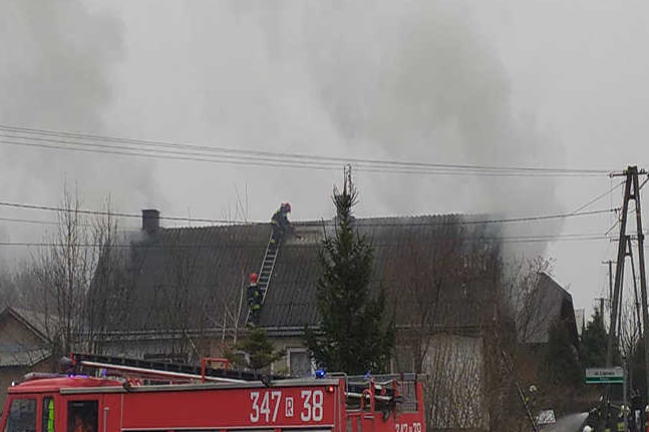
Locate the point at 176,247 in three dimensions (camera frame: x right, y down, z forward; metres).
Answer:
(-5.93, 1.24, 42.61)

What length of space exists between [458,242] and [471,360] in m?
5.65

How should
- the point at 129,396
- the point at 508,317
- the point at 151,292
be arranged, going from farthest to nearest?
1. the point at 151,292
2. the point at 508,317
3. the point at 129,396

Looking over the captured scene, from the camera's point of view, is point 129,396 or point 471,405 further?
point 471,405

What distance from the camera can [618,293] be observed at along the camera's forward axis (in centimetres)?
3159

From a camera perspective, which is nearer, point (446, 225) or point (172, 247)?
point (446, 225)

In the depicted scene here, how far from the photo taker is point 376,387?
13210 millimetres

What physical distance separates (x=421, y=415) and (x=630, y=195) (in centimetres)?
1986

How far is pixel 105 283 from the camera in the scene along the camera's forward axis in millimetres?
31999

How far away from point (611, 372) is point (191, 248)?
2421cm

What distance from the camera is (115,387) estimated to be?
45.2 ft

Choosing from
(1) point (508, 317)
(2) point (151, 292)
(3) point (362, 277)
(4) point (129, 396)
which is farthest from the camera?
(2) point (151, 292)

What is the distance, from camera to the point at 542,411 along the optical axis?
32920 millimetres

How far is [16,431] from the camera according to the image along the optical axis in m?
14.2

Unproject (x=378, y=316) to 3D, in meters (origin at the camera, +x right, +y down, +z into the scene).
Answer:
(1.27, 2.36, 25.29)

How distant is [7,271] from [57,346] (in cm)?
877

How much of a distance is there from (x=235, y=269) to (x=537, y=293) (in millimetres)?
13318

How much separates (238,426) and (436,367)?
14.2m

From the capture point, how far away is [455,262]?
3046 cm

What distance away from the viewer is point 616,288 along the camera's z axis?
31427 mm

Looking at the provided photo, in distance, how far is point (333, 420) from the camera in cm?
1224

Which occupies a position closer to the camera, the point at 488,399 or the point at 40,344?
the point at 488,399

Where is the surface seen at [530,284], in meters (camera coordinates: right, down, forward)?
(6.35, 2.11, 33.33)
